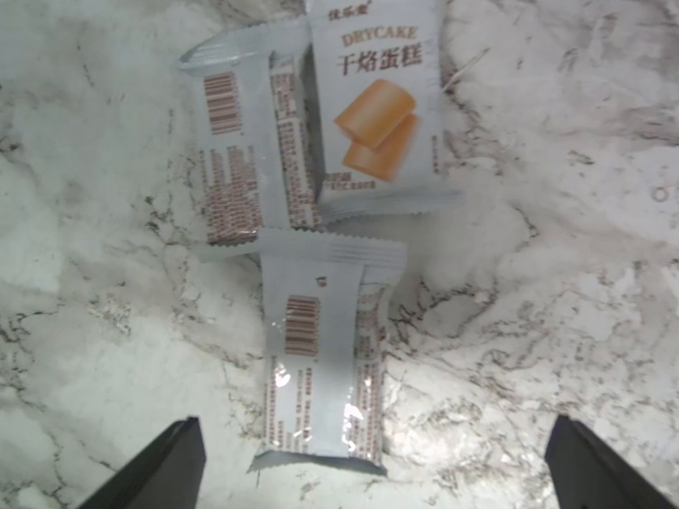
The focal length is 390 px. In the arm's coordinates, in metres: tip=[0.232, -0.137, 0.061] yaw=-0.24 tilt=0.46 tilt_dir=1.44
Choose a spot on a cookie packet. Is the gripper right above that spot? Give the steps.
Cookie packet: at (331, 276)
Going straight down, the gripper lands at: (375, 365)
Gap right in the image ≈ -0.015 m
Gap up in the image ≈ 0.031 m
Image right, in the arm's axes = (cos(yaw), sin(yaw)) = (cos(-0.24), sin(-0.24)) = (0.971, -0.238)
Image up, in the arm's axes = (-sin(yaw), cos(yaw)) = (0.238, 0.971)
Move = gap right * image right + gap up * image up = -0.015 * (0.971, -0.238) + 0.031 * (0.238, 0.971) = (-0.007, 0.034) m
New position = tip + move = (0.232, -0.137) + (-0.007, 0.034) = (0.225, -0.103) m
Distance to move = sqrt((-0.007)^2 + 0.034^2) = 0.035 m
Lined up (within 0.02 m)? 0.035 >= 0.02, so no
